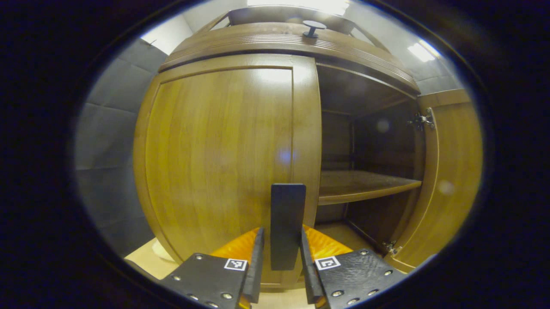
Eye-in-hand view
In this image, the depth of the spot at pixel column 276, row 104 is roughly 0.105 m.
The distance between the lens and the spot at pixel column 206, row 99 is 0.100 m.
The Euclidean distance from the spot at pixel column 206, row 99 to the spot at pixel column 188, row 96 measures 0.022 m.
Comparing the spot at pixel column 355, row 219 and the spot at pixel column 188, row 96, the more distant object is the spot at pixel column 355, row 219.
